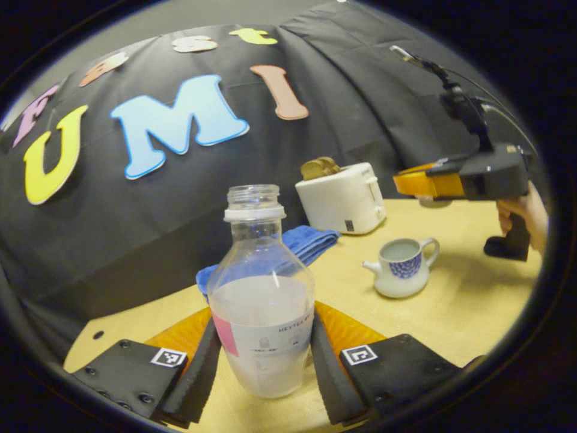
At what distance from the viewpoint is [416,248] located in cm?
22.6

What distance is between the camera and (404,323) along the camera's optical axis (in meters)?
0.17

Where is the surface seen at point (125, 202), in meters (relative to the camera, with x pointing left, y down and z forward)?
(0.442, -0.049, 0.386)

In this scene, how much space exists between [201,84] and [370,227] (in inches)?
27.78

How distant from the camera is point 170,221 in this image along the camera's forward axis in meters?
0.45

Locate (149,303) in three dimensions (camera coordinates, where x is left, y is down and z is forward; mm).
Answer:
(410, 304, 415)

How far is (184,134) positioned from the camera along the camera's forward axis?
0.44m

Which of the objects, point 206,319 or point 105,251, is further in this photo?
point 105,251

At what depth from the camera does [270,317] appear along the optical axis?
8.2cm

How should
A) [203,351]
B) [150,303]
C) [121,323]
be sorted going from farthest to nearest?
[150,303] > [121,323] > [203,351]

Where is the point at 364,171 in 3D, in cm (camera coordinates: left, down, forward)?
(-19.9, -13.1, 45.7)

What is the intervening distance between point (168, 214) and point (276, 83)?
2.074 ft

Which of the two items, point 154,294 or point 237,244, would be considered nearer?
point 237,244

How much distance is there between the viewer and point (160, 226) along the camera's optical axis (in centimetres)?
43.5

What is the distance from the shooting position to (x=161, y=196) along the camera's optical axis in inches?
17.02

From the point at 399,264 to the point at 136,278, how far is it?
0.63 m

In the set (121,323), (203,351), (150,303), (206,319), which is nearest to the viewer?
(203,351)

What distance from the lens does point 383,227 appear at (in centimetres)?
49.0

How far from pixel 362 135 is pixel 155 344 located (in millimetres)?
891

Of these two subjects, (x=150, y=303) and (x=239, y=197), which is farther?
(x=150, y=303)

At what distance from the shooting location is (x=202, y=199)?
47.9cm

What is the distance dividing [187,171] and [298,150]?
352 millimetres

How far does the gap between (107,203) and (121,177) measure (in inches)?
3.79
